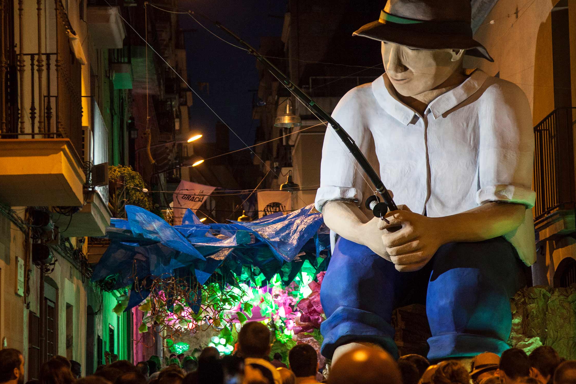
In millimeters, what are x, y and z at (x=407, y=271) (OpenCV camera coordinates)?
(656, 435, 5794)

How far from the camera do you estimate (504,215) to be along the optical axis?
5.71 metres

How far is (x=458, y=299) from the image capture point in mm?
5669

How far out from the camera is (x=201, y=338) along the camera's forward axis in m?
19.8

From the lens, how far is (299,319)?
37.9 ft

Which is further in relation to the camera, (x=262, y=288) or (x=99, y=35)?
(x=99, y=35)

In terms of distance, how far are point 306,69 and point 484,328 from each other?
28793mm

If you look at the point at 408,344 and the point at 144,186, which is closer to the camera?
the point at 408,344

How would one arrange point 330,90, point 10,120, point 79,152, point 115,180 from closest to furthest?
point 10,120, point 79,152, point 115,180, point 330,90

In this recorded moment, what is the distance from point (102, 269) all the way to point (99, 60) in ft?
31.5

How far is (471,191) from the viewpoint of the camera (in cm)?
593

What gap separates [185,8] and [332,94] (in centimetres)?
2453

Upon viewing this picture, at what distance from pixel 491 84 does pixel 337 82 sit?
2599 centimetres

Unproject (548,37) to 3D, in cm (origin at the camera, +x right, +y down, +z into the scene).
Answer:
(292, -173, 1184)

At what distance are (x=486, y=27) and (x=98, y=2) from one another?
294 inches

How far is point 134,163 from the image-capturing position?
27.2 m

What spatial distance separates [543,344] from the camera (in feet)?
31.0

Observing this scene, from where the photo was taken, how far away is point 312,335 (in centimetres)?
1106

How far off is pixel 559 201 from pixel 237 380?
26.9 ft

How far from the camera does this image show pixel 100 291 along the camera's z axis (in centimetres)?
2209

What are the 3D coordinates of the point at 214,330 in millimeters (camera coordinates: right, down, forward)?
(-960, 1812, 13738)

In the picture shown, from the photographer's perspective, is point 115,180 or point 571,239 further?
point 115,180

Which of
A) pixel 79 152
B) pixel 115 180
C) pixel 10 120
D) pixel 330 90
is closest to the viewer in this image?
pixel 10 120
